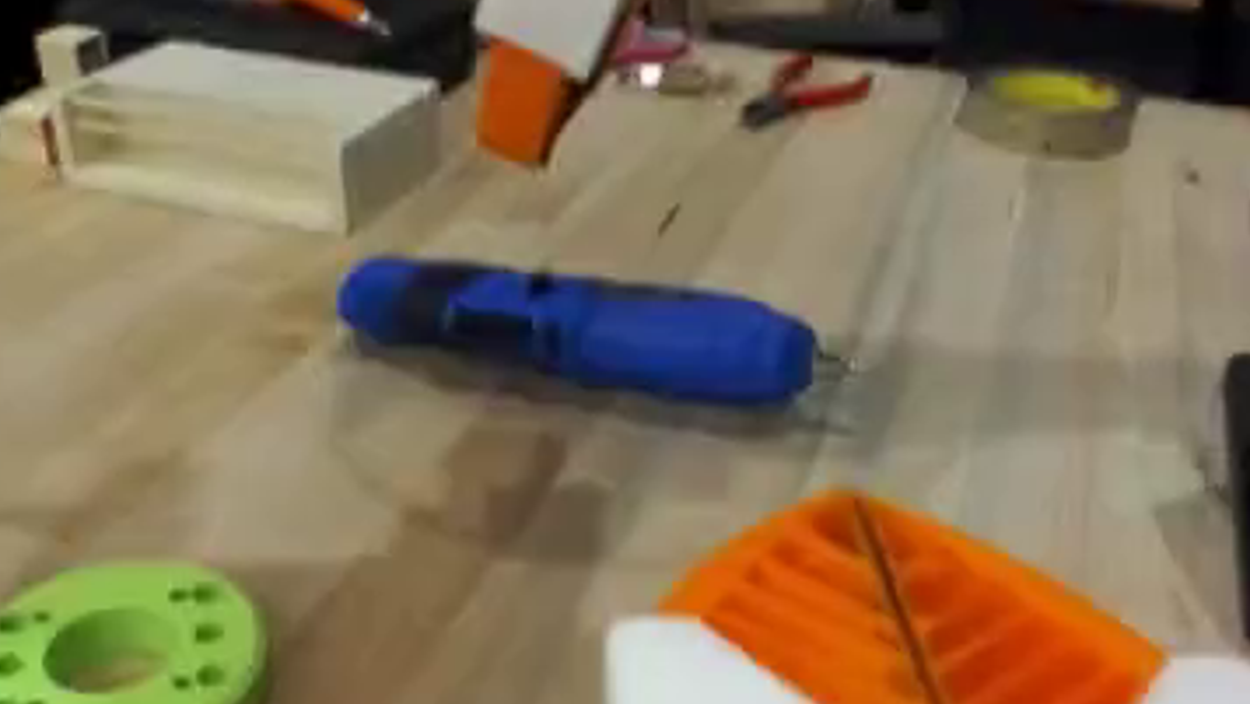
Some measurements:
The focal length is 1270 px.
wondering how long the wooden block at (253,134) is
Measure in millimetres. 211 millimetres
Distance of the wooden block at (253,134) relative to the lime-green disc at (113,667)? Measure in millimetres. 373 millimetres
